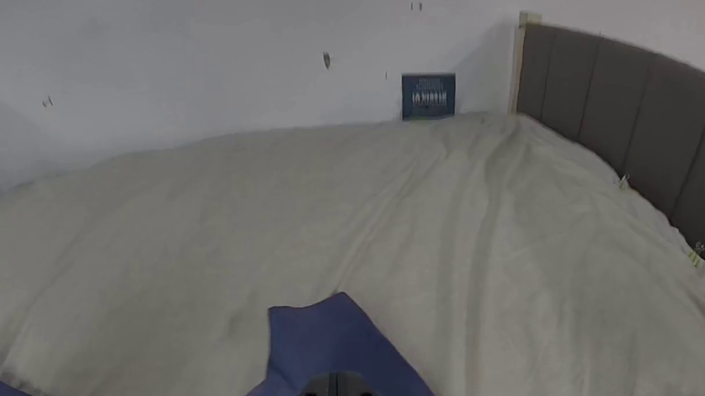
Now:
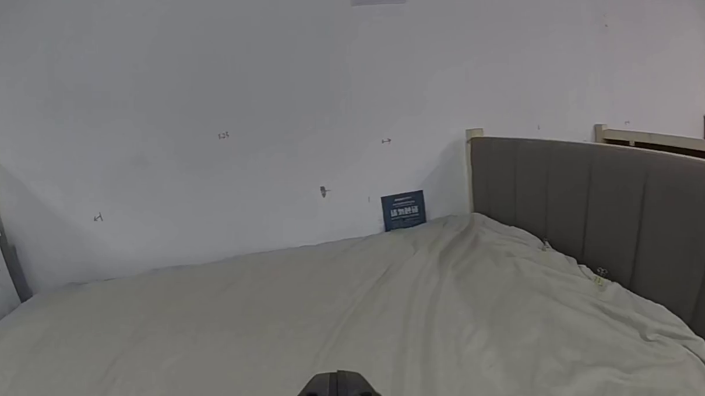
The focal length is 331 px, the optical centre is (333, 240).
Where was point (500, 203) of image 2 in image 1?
[560, 110]
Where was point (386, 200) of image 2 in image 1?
[407, 80]
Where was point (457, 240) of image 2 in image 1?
[504, 147]
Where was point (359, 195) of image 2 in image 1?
[374, 71]
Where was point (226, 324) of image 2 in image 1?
[175, 244]
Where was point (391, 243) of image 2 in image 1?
[413, 137]
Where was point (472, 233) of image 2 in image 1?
[522, 141]
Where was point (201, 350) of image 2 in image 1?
[134, 291]
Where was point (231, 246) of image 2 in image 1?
[205, 126]
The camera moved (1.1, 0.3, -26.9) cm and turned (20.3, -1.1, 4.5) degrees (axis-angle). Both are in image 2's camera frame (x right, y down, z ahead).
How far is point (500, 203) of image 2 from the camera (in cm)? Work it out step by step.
Same point in image 1: (560, 110)
Lens distortion: too large to triangulate
Estimated depth ≈ 99.8 cm
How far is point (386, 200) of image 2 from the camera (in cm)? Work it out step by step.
Same point in image 1: (407, 80)
Lens distortion: too large to triangulate
Estimated depth ≈ 130.1 cm
